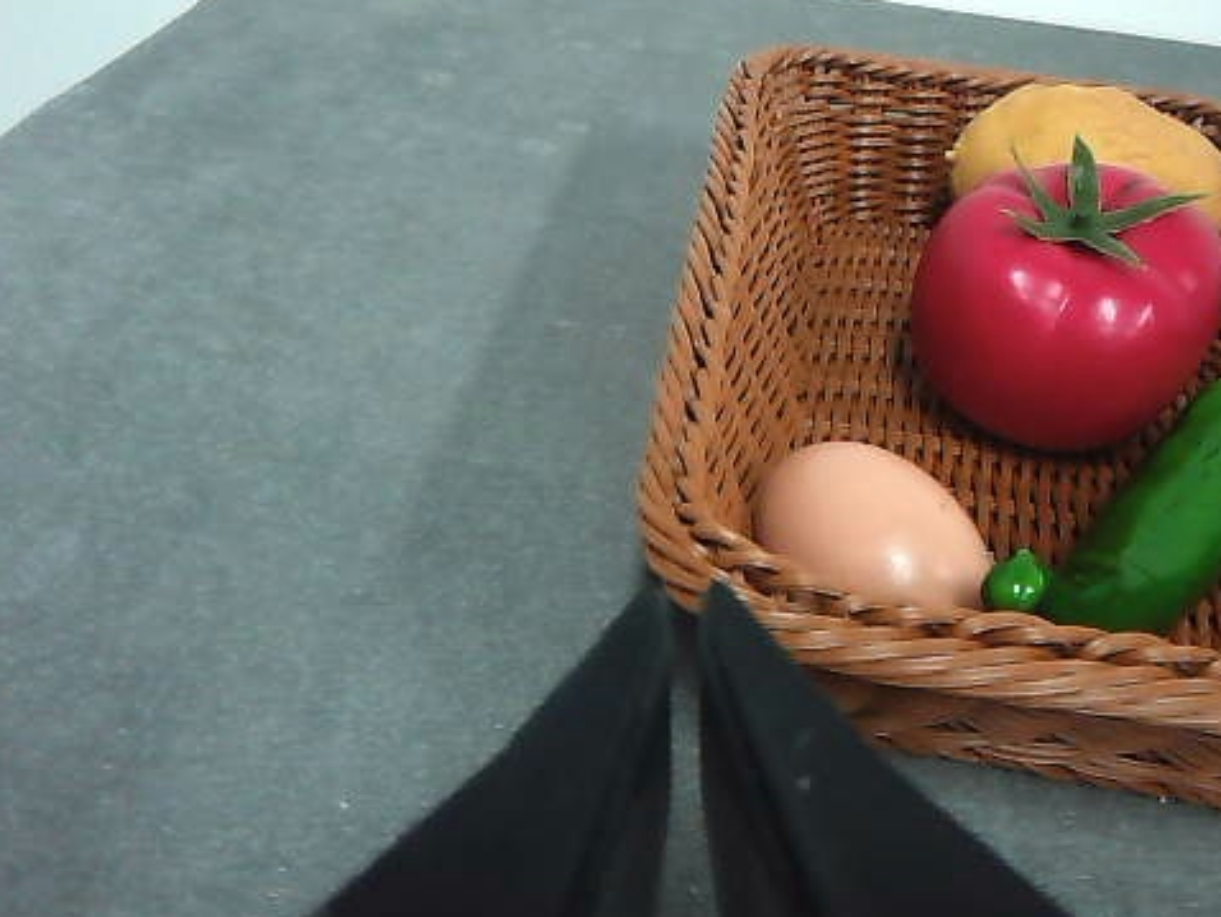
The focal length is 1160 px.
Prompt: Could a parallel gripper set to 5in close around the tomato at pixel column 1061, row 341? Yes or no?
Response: yes

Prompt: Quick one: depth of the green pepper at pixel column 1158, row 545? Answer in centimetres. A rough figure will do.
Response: 26cm.

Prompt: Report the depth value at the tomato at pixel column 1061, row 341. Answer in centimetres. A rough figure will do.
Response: 29cm or so.

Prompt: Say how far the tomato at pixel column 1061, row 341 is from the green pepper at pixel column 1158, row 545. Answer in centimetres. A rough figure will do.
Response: It's about 6cm.

